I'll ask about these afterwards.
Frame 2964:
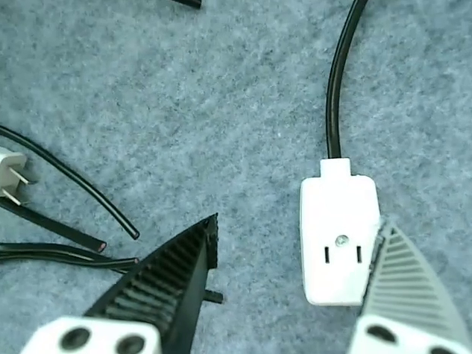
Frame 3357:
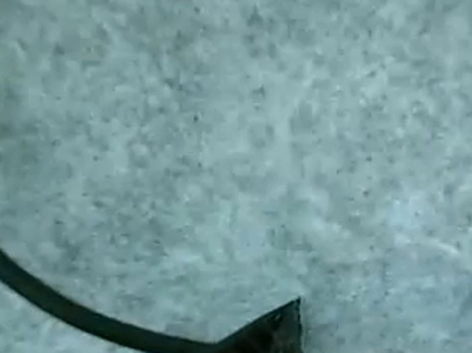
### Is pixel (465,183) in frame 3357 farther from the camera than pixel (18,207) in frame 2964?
no

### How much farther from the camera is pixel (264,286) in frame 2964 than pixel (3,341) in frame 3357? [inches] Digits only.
1.0

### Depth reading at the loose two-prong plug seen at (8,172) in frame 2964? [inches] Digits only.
6.5

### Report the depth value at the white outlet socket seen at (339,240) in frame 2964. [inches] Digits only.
5.0

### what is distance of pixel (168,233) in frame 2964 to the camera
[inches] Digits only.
6.5

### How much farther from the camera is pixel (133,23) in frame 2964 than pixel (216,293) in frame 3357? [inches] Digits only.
0.9

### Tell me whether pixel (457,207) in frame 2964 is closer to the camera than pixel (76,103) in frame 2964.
yes

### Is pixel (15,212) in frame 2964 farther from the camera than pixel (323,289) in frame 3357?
yes

